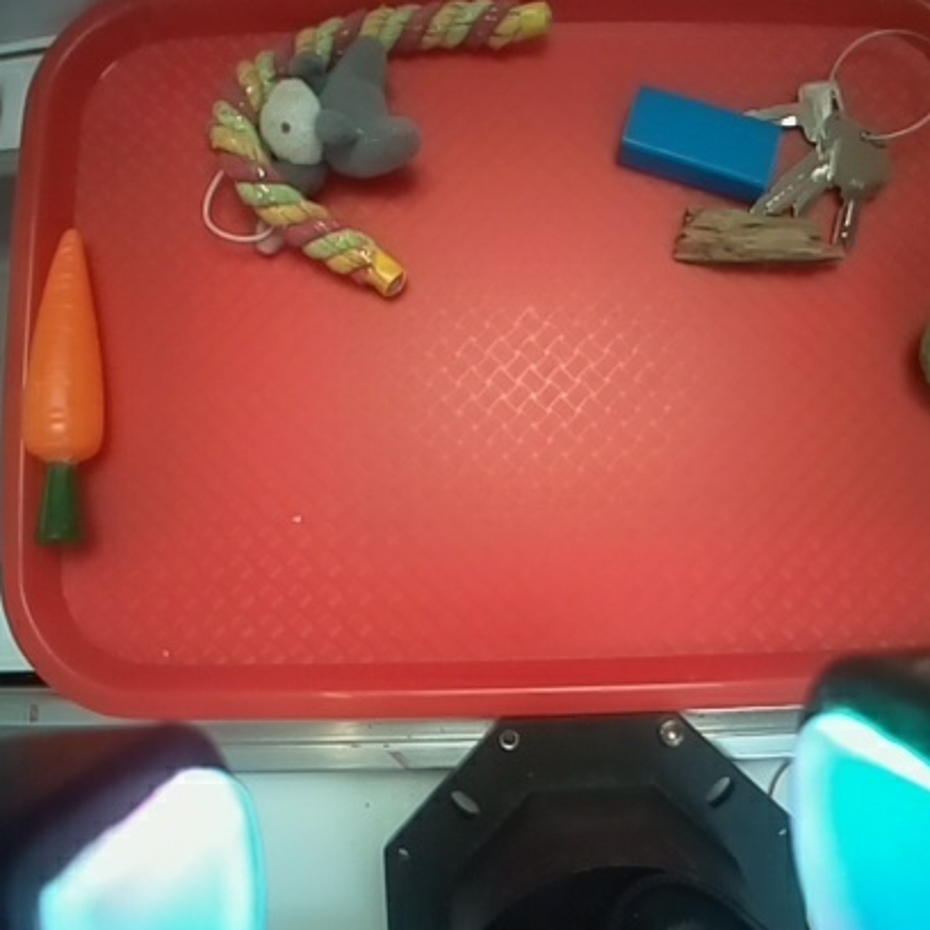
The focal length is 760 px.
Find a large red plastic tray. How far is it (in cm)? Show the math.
Position in the image: (523, 605)
Opposite edges: (11, 348), (920, 334)
Apparent size = sqrt((920 - 11)^2 + (348 - 334)^2) = 909 px
Physical size ≈ 36.5 cm
Depth = focal length * physical size / apparent size = 760 * 36.5 / 909 = 30.5 cm
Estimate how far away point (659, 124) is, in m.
0.303
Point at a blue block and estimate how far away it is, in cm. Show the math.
Position in the image: (698, 142)
Opposite edges: (624, 122), (775, 167)
Apparent size = sqrt((775 - 624)^2 + (167 - 122)^2) = 158 px
Physical size ≈ 6.4 cm
Depth = focal length * physical size / apparent size = 760 * 6.4 / 158 = 30.8 cm
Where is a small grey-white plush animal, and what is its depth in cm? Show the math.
Position in the image: (347, 108)
Opposite edges: (268, 145), (384, 97)
Apparent size = sqrt((384 - 268)^2 + (145 - 97)^2) = 126 px
Physical size ≈ 5.0 cm
Depth = focal length * physical size / apparent size = 760 * 5.0 / 126 = 30.2 cm
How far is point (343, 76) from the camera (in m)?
0.295
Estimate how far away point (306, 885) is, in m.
0.293
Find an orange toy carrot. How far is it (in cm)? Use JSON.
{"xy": [62, 379], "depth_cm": 27.5}
